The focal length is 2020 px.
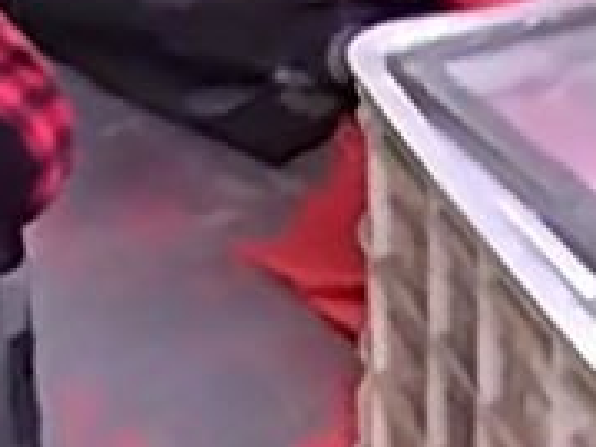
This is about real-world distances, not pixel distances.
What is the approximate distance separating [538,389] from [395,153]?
0.201 m

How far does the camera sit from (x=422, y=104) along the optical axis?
3.616 ft

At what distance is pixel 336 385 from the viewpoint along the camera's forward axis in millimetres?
1376

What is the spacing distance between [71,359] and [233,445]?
154 millimetres

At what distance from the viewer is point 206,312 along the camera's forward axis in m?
1.465

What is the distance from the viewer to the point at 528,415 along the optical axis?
0.996 meters

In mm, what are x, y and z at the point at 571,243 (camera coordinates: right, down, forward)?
(129, 9, 950)

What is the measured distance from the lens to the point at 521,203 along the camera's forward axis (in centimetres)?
99.1

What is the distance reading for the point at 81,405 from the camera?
1.390 metres

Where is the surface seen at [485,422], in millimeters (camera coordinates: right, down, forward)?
(98, 104, 1050)

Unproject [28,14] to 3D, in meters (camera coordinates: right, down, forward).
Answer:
(-0.222, -0.173, 1.684)

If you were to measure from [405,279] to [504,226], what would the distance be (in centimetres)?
16.4

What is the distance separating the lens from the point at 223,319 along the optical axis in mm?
1458

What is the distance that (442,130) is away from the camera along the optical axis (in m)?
1.083

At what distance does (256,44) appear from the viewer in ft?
5.410
